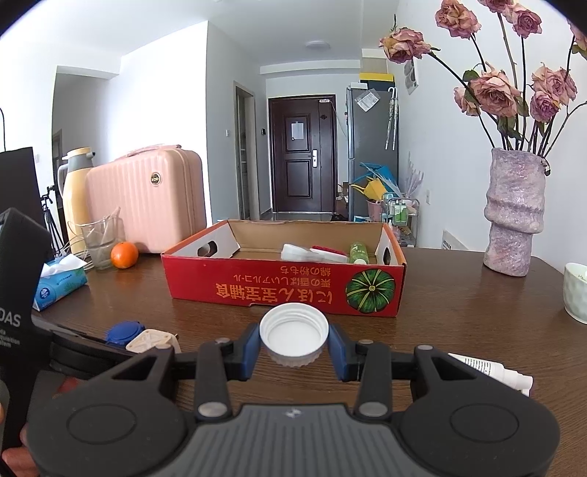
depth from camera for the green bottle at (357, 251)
Looking through the camera, the green bottle at (357, 251) is about 0.46 metres away.
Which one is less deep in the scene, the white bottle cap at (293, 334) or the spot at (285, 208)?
When the white bottle cap at (293, 334) and the spot at (285, 208) are compared by distance to the camera, the closer is the white bottle cap at (293, 334).
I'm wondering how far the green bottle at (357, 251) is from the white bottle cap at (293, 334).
The straight-line distance between the white bottle cap at (293, 334) and the green bottle at (357, 251) is 0.35 metres.
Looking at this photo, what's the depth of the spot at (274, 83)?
The distance from the camera to the spot at (274, 83) is 4.01 metres.
